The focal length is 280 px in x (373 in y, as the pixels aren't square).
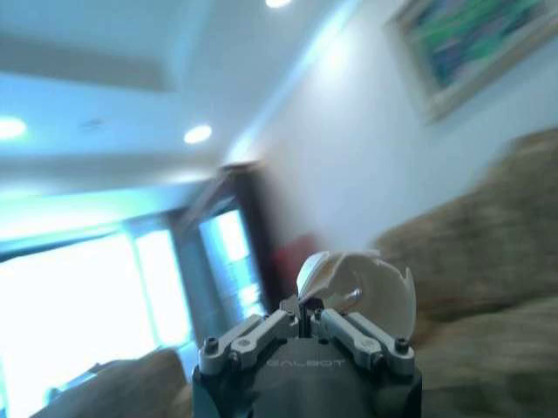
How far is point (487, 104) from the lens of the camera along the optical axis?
1712 millimetres

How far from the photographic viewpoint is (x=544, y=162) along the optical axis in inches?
53.46

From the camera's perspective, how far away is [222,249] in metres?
3.282

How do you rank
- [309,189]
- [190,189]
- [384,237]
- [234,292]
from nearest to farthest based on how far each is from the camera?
[384,237]
[309,189]
[234,292]
[190,189]

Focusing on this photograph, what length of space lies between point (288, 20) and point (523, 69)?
5.358ft

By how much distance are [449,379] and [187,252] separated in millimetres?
3567

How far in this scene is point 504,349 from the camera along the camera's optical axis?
1.092m

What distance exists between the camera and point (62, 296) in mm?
3552

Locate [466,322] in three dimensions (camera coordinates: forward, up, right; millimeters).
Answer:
(1491, -434, 988)

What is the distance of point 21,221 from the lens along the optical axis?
110.88 inches

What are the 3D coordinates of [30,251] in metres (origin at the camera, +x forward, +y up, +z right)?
(3.460, -0.344, -3.070)

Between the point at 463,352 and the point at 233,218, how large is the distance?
2.294 metres

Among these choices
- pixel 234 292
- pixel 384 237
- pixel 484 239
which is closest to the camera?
pixel 484 239

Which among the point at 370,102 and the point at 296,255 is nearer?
the point at 370,102

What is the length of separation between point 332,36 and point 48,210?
303.2 cm

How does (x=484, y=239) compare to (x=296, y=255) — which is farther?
(x=296, y=255)

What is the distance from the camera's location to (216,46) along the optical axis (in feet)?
7.581

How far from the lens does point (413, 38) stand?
6.391 ft

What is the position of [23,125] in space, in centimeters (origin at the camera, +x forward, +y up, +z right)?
(218.9, 51.3, -199.4)

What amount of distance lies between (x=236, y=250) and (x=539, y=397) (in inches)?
99.67

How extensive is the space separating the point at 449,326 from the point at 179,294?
385.1cm

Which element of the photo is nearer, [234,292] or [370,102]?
[370,102]

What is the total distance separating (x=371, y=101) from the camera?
7.320 feet
